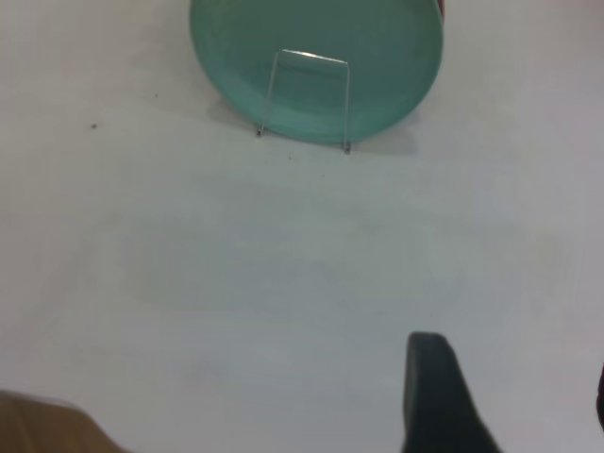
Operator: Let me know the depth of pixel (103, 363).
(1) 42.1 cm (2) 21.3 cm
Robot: 1
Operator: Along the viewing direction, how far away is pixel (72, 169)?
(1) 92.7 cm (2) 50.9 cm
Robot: 2
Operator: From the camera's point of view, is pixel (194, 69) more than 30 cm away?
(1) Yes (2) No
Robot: 1
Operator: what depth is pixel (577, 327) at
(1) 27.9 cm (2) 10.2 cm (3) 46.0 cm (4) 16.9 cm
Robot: 3
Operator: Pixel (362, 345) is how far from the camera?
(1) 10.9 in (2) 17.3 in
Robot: 2
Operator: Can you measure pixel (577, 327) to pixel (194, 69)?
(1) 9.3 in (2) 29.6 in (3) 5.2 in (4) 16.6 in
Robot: 4
